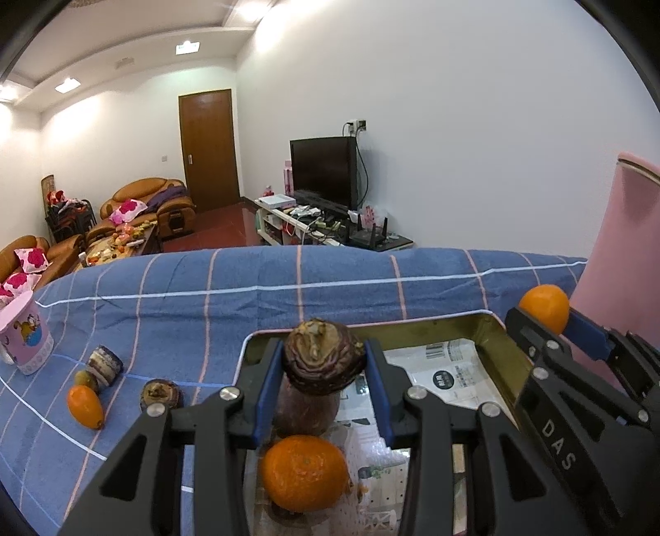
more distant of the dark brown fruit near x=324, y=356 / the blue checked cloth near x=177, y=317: the blue checked cloth
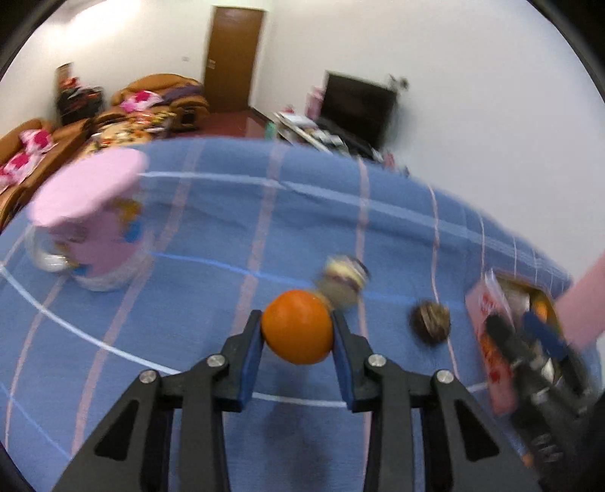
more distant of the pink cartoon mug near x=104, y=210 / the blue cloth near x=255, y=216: the blue cloth
